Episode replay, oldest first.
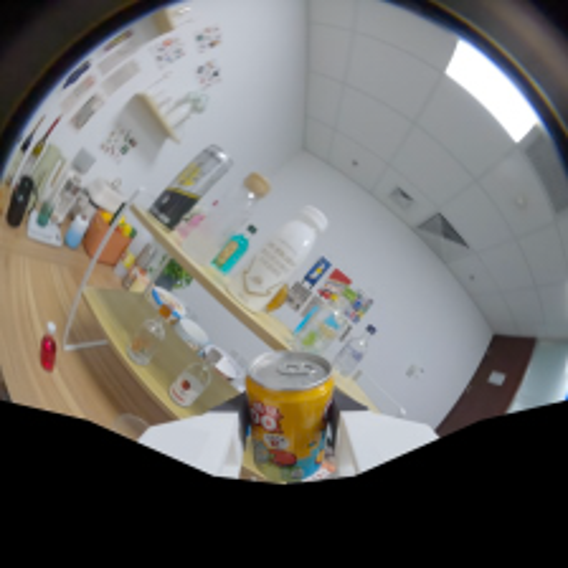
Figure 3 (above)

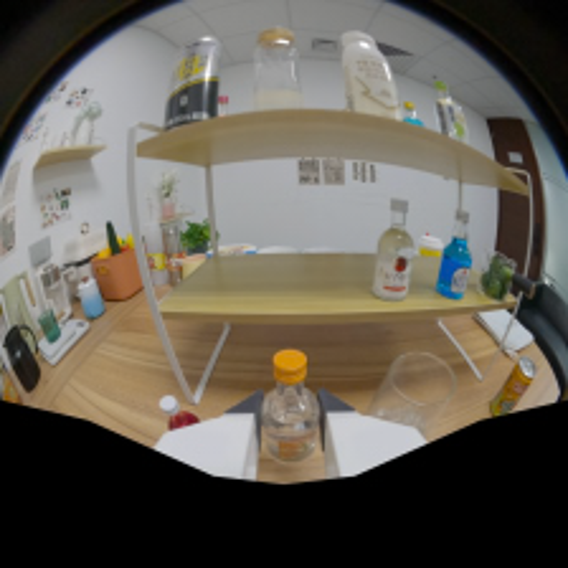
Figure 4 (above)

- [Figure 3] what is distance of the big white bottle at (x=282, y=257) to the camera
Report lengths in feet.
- approx. 0.8ft
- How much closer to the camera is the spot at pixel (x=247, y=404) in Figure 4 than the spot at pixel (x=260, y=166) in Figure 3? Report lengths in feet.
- 5.8ft
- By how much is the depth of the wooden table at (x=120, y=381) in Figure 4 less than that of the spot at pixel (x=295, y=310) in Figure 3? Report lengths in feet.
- 5.8ft
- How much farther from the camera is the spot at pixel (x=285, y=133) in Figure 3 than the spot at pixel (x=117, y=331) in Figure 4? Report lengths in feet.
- 4.3ft
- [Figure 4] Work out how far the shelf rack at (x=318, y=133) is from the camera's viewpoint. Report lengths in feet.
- approx. 0.5ft
